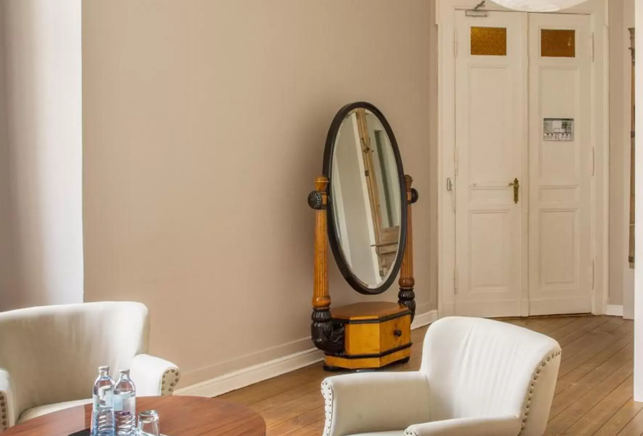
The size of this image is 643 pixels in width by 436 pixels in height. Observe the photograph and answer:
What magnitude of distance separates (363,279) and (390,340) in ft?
1.37

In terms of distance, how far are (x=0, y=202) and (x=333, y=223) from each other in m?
1.74

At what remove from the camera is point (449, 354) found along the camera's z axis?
2.44 m

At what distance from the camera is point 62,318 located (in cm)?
290

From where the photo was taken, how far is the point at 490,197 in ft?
19.4

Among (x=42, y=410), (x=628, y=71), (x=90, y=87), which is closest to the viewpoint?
(x=42, y=410)

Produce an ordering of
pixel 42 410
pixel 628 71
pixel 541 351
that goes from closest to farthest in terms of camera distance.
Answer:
pixel 541 351 < pixel 42 410 < pixel 628 71

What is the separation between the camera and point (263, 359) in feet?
14.5

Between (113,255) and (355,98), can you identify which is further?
(355,98)

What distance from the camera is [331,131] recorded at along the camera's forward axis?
4.55 metres

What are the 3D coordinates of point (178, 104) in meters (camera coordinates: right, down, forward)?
(-0.69, -0.55, 3.86)

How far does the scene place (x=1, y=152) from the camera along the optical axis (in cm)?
375

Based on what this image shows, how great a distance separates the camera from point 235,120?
13.7 feet

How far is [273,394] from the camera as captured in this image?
4.10 metres

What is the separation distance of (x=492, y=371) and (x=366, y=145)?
8.94 feet

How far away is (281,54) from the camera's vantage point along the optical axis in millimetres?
4427

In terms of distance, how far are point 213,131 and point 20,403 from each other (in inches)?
69.0

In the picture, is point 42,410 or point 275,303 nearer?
point 42,410

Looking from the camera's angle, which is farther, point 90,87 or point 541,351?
point 90,87

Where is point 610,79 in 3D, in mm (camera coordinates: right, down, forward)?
(2273, -1092, 5908)

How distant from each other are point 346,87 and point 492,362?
2.93 meters

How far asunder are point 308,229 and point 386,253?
1.84ft

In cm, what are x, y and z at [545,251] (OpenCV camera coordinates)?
(177, 26, 600)
